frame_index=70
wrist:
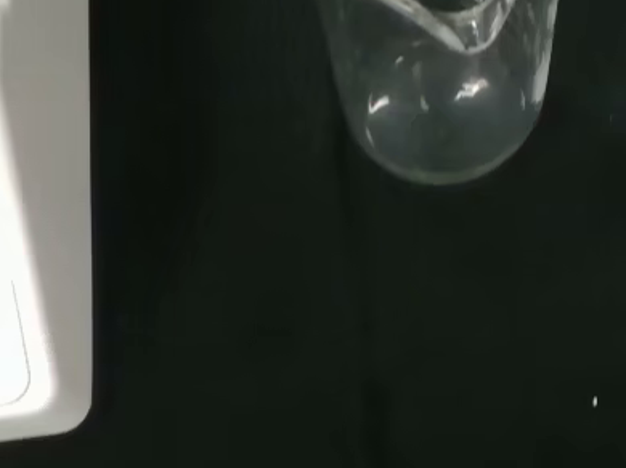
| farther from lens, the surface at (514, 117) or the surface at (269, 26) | the surface at (269, 26) |
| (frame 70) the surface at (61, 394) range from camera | 20.9cm |
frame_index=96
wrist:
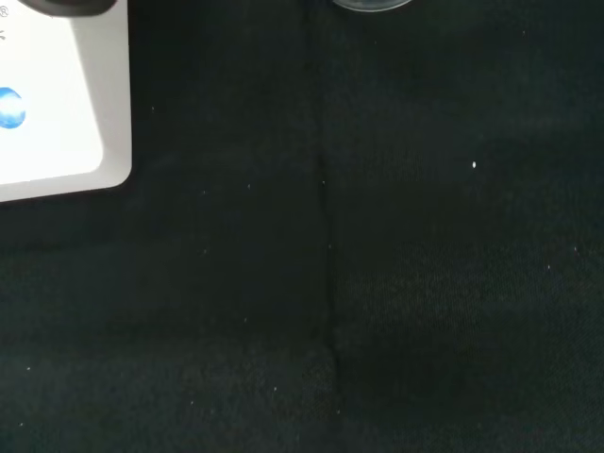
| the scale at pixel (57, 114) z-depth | 17.4cm |
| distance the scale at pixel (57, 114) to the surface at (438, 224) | 12.1cm |
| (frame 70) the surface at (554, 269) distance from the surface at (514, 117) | 3.7cm |
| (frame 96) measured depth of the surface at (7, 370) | 19.1cm |
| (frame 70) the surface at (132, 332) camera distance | 23.5cm |
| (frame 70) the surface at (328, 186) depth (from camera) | 24.5cm |
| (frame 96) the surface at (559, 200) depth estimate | 18.0cm |
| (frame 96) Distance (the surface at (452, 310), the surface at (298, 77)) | 9.4cm |
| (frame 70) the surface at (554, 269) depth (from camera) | 22.8cm |
